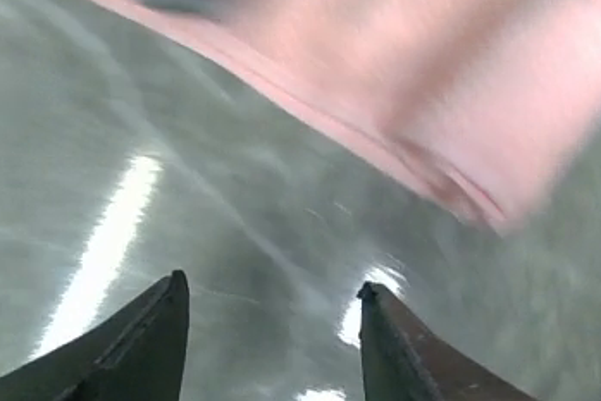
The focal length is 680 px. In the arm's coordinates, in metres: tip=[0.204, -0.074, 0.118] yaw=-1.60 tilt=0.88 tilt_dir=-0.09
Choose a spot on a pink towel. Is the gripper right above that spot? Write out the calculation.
Pink towel: pixel (427, 38)
Where the gripper would land: (268, 261)
Gap right in the image ≈ 0.060 m
Gap up in the image ≈ 0.086 m
Image right, in the arm's axes = (cos(yaw), sin(yaw)) = (cos(-1.60), sin(-1.60)) = (-0.029, -1.000)
Image up, in the arm's axes = (-sin(yaw), cos(yaw)) = (1.000, -0.029)
Move = gap right × image right + gap up × image up = 0.060 × (-0.029, -1.000) + 0.086 × (1.000, -0.029) = (0.084, -0.062) m
New position = tip + move = (0.204, -0.074) + (0.084, -0.062) = (0.288, -0.136) m
Distance to move = √(0.084² + (-0.062)²) = 0.104 m
Lined up (within 0.02 m)? 0.104 ≥ 0.02, so no
